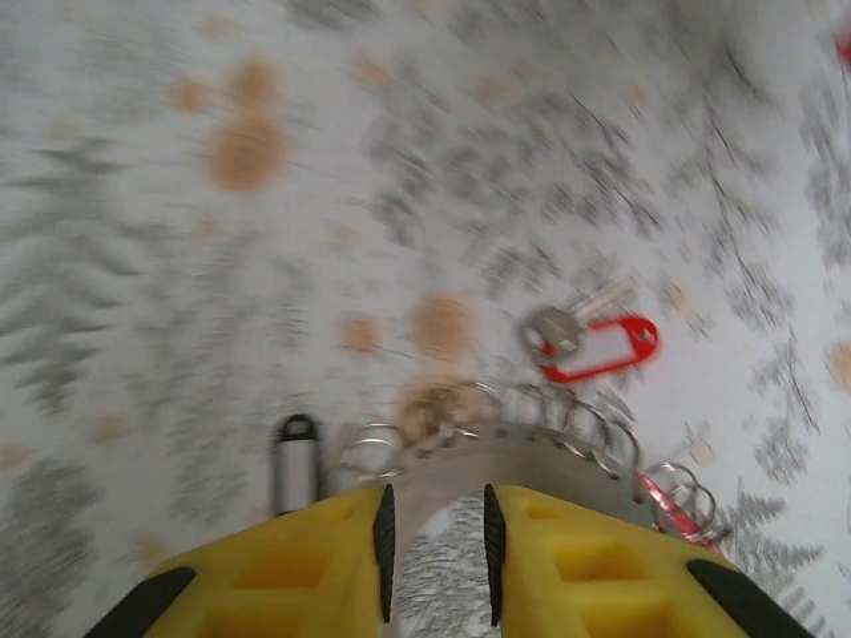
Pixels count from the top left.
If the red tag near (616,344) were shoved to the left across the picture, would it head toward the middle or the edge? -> The middle.
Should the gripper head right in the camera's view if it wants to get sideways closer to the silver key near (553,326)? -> Yes.
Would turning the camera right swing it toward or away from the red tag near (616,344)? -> Toward.
